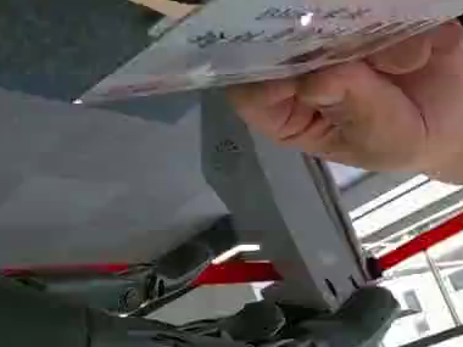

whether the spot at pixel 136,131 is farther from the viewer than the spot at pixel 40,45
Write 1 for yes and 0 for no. 1
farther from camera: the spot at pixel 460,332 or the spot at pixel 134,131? That's the spot at pixel 460,332.
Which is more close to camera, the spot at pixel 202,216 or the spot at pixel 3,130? The spot at pixel 3,130 is closer to the camera.
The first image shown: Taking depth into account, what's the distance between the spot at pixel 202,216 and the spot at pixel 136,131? It comes to 1.39 m.
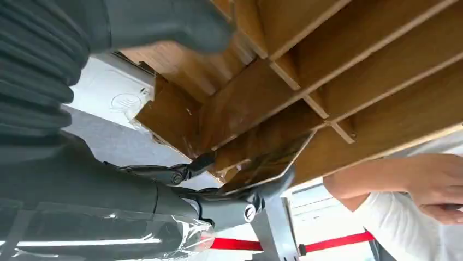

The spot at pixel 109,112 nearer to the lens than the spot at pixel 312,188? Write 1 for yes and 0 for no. 1
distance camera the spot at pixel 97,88 Estimated at 0.22 m.
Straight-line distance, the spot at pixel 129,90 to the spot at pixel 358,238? Approximately 1.54 m.
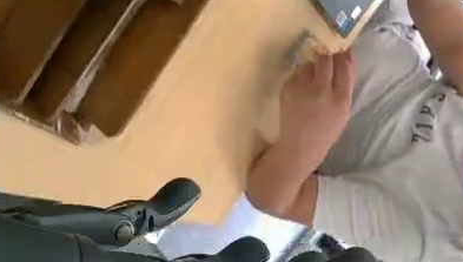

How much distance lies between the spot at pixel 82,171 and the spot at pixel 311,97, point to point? 0.32 m or so.
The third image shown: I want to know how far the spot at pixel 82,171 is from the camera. 0.53 m, roughly.
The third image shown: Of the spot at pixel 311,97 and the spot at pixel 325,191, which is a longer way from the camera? The spot at pixel 325,191 is farther.
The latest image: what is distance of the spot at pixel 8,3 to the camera Roughly 0.32 m from the viewpoint.
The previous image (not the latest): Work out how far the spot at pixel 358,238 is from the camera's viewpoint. That's 1.35 m.
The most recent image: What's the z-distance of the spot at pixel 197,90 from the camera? It's about 0.60 m away.
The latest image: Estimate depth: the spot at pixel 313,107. Somewhere near 0.69 m.
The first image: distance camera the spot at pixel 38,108 The spot at pixel 38,108 sits about 1.94 m away.
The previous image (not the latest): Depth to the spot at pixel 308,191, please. 3.90 m from the camera.
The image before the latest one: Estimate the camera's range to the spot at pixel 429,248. Close to 0.58 m.
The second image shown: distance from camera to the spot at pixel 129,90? Roughly 0.23 m from the viewpoint.
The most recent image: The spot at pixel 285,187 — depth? Depth: 0.79 m.
